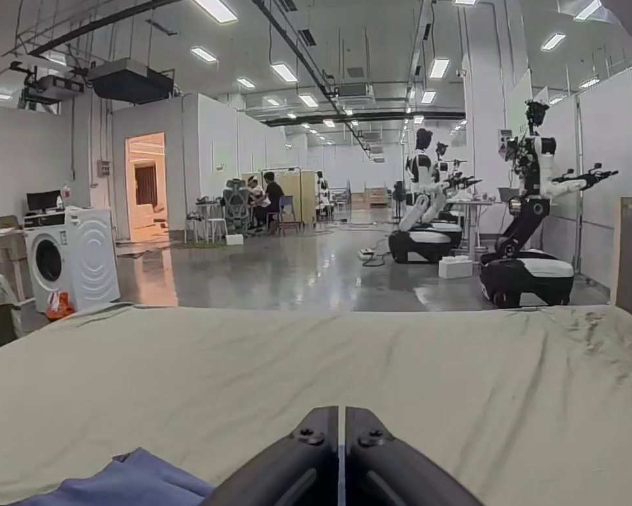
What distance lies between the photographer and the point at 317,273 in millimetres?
4029

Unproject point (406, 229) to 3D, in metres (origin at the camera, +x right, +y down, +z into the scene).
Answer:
(1.065, -0.283, 4.264)

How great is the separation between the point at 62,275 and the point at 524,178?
3.65 metres

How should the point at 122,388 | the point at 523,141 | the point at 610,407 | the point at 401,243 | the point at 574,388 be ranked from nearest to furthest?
the point at 610,407 → the point at 574,388 → the point at 122,388 → the point at 523,141 → the point at 401,243

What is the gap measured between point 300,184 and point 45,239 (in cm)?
577.5

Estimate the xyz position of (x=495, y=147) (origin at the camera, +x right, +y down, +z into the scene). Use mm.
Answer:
(2990, -1800, 5590)

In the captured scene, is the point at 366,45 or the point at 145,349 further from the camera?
the point at 366,45

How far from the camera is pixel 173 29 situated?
7.27 metres

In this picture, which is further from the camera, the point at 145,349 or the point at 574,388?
the point at 145,349

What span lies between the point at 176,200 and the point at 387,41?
6.15m

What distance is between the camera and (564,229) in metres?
3.30

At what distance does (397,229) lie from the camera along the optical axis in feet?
14.09

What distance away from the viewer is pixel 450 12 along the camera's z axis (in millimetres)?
6082

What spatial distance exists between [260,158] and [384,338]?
25.560 ft

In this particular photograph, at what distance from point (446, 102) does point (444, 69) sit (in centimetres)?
105.6

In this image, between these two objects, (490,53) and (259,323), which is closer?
(259,323)

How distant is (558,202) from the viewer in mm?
3434

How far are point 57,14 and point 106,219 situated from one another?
6528 millimetres

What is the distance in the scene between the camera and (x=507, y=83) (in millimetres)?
5345

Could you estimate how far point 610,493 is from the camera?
0.31m

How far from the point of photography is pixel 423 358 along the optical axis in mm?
813

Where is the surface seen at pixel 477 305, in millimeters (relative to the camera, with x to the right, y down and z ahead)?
(1203, 392, 2582)

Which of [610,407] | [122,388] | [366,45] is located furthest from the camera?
[366,45]
